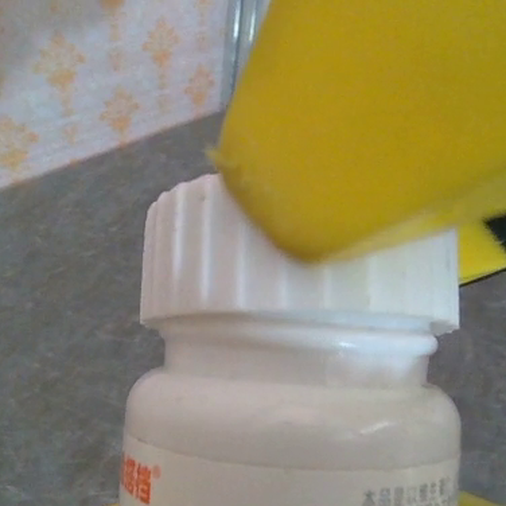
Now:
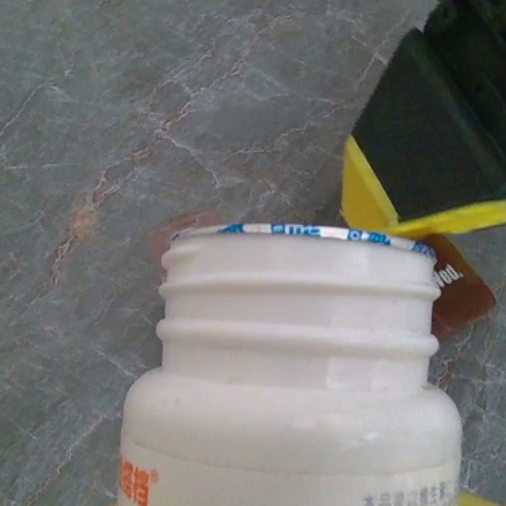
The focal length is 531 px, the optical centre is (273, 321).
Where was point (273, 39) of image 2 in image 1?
hidden
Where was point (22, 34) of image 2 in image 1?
out of view
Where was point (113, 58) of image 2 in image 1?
[59, 441]
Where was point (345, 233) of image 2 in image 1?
moved
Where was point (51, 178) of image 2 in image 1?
out of view
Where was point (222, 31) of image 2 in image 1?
hidden
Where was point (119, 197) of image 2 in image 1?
out of view
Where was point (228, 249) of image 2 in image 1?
moved
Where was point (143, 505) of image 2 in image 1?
on the gripper
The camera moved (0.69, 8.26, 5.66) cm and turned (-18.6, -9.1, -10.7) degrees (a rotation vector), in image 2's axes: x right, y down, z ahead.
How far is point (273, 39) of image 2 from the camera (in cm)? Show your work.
Same point in image 1: hidden, so can't triangulate
Depth ≈ 29.8 cm
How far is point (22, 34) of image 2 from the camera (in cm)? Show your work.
Same point in image 1: out of view, so can't triangulate
Depth ≈ 27.1 cm
